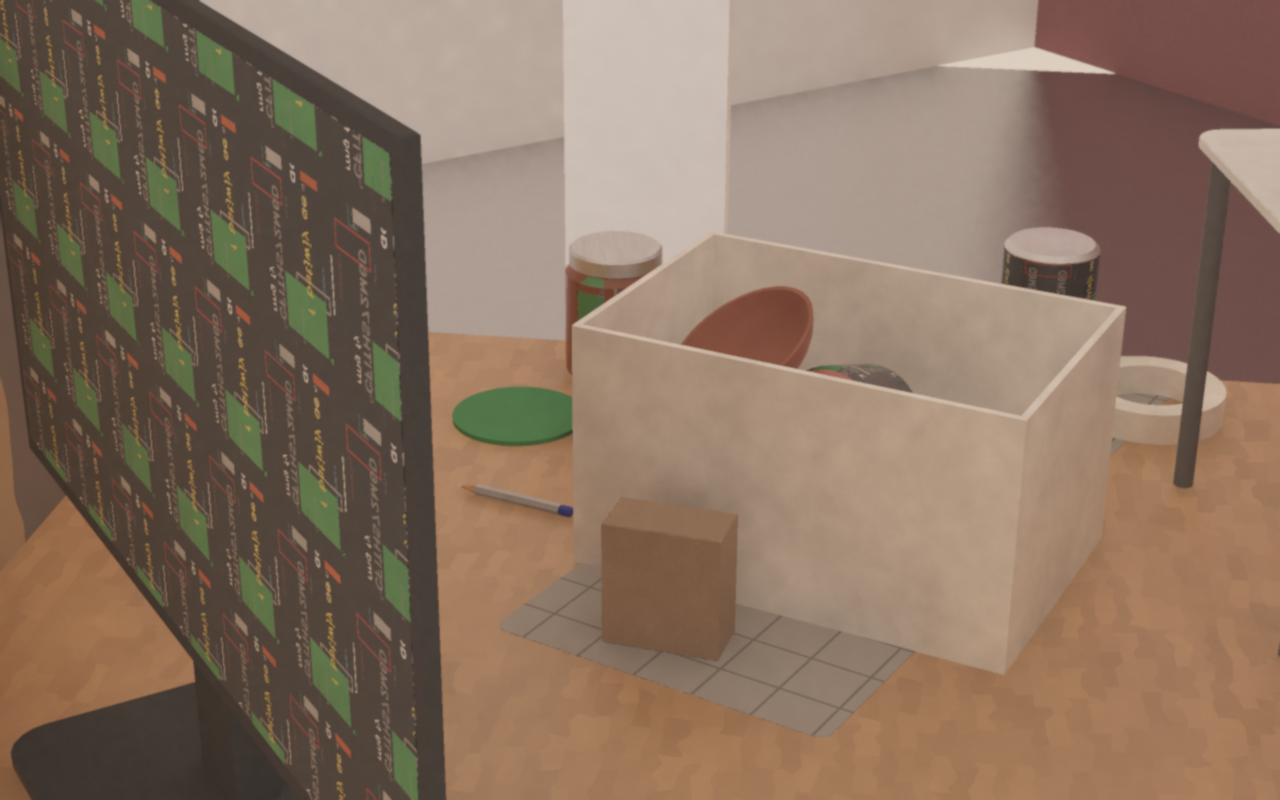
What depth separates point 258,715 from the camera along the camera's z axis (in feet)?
3.430

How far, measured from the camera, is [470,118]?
5191 mm

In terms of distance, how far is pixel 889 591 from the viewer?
1317 millimetres

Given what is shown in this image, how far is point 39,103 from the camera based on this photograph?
116.5 centimetres

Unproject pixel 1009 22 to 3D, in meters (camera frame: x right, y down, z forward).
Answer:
(1.048, -1.071, 6.078)

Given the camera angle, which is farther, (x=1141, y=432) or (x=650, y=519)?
(x=1141, y=432)

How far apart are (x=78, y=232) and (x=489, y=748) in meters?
0.368

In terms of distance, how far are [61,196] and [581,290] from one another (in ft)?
1.832

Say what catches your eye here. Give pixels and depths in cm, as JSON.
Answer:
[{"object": "box", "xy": [668, 578], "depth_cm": 129.7}]

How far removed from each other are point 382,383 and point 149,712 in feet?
1.647

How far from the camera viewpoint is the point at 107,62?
103.7cm

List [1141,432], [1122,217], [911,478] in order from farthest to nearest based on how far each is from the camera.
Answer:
1. [1122,217]
2. [1141,432]
3. [911,478]

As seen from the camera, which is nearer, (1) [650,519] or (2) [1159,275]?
(1) [650,519]

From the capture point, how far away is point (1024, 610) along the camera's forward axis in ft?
4.305

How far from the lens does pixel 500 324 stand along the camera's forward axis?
423.5 cm

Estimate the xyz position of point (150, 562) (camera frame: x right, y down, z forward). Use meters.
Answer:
(-0.266, 0.088, 1.163)

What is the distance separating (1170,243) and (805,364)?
3.345 metres

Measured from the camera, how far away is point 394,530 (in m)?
0.833
